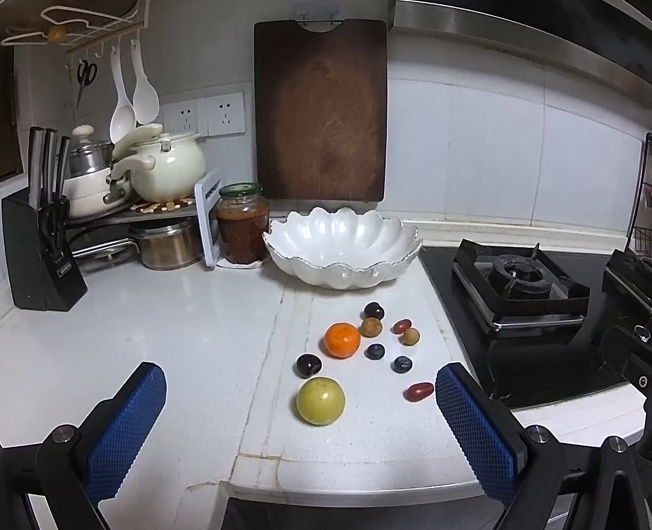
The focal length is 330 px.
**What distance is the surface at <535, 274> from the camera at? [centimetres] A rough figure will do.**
50 centimetres.

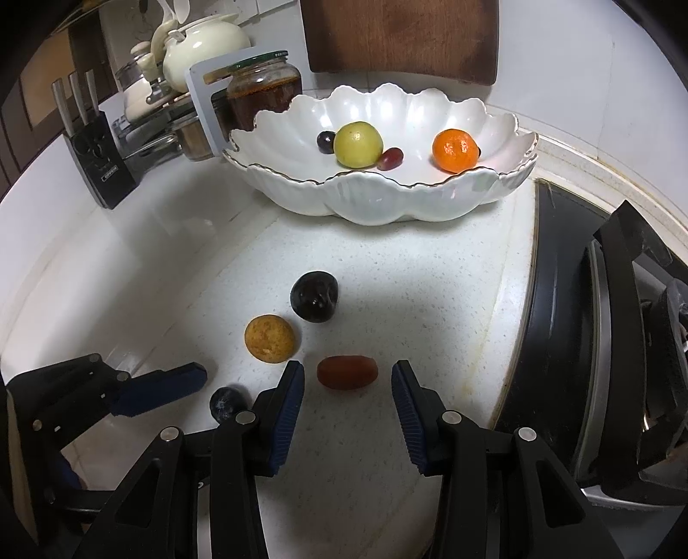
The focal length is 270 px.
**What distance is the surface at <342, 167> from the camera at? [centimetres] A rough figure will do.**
25 centimetres.

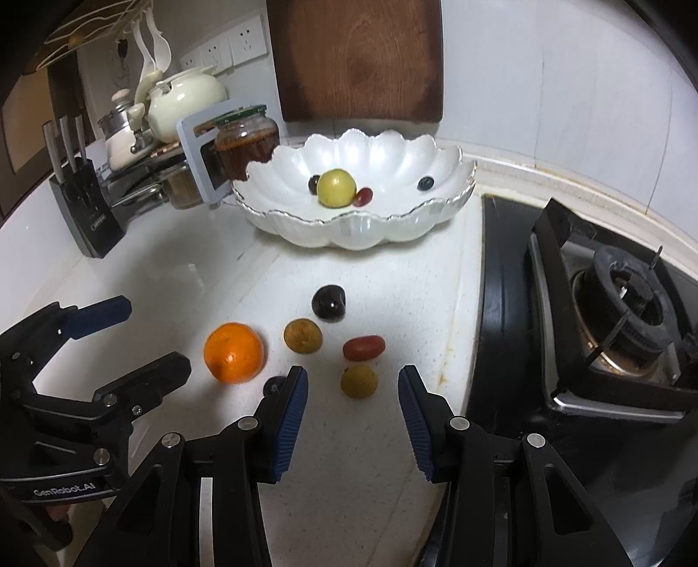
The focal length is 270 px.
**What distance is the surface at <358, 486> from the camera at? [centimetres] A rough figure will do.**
13 centimetres.

